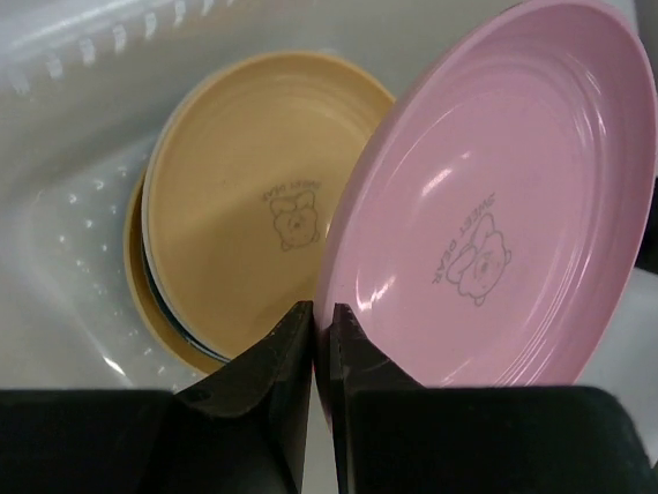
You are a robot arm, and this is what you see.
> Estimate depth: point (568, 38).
6.1in or so.
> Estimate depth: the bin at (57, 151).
10.8in or so.
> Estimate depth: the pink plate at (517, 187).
7.4in or so.
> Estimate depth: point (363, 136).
12.4in or so.
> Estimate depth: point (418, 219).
6.3in or so.
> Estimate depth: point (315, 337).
5.1in or so.
